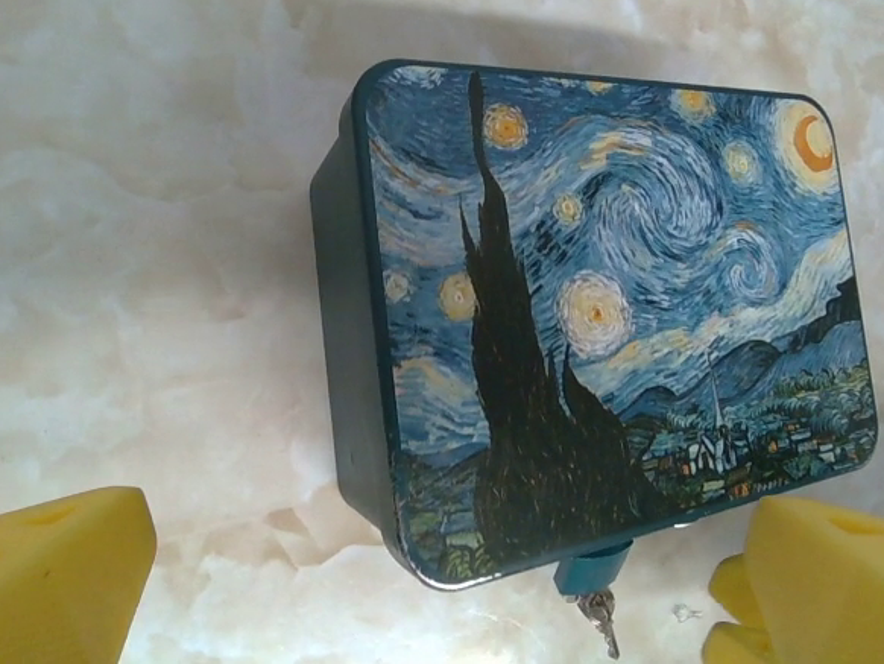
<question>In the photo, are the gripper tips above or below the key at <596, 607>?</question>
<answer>Above.</answer>
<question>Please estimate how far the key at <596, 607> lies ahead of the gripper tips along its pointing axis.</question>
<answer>About 4 inches.</answer>
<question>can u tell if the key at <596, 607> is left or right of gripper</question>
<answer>Right.</answer>
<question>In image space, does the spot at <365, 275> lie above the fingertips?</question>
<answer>Yes.</answer>
